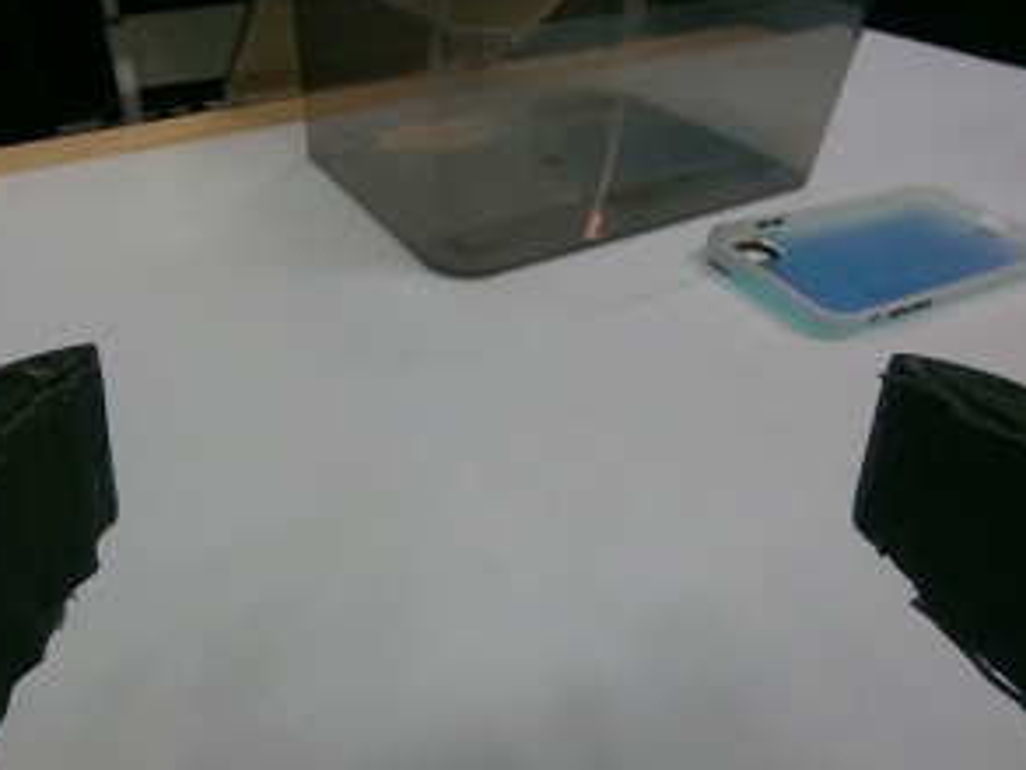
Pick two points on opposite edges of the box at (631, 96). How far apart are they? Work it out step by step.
Real size ≈ 25.4 cm
Edge pixels: (306, 111), (838, 88)
Size in pixels = √((838 − 306)² + (111 − 88)²) = 532 px
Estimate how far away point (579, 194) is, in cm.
31.4
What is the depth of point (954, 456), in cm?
7.5
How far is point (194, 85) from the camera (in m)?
1.72
